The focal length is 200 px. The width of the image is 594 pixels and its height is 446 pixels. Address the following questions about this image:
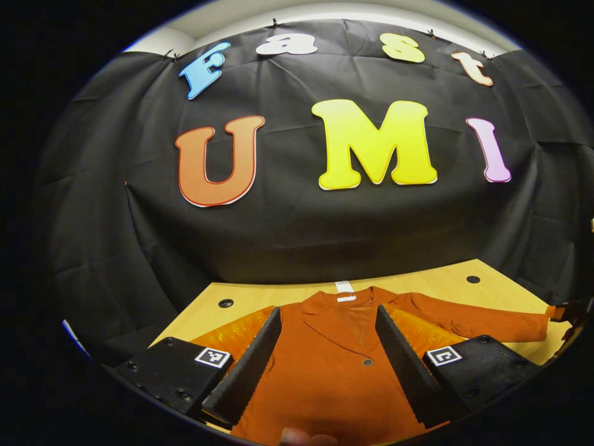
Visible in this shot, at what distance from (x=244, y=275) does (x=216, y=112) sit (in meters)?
0.63

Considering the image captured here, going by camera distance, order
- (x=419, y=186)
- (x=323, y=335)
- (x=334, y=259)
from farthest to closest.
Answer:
(x=334, y=259) > (x=419, y=186) > (x=323, y=335)

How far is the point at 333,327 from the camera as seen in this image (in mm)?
399

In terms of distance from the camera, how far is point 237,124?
516 mm

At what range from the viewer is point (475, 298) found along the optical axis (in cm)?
34.2

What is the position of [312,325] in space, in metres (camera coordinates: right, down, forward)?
(0.029, 0.280, 0.419)

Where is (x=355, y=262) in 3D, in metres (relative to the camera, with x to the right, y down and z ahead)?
(0.178, 0.139, 0.581)

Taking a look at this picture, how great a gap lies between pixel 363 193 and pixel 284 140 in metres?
0.27

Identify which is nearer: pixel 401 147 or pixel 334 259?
pixel 401 147

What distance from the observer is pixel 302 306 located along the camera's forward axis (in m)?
0.51

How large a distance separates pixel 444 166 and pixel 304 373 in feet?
2.26

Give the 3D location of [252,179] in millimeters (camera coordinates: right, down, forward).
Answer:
(-127, -137, 534)

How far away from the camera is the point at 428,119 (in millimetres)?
421

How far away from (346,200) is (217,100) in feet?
1.89

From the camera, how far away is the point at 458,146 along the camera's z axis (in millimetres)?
413

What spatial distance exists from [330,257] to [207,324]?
17.12 inches

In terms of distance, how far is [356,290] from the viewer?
1.833 feet

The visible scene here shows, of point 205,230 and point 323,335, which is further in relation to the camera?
point 205,230

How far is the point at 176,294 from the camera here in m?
0.66

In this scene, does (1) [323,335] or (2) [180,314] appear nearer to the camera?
(1) [323,335]

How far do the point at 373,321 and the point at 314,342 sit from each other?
15.7cm

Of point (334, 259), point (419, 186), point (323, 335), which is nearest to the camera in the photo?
point (323, 335)

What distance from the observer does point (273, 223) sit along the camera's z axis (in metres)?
0.55
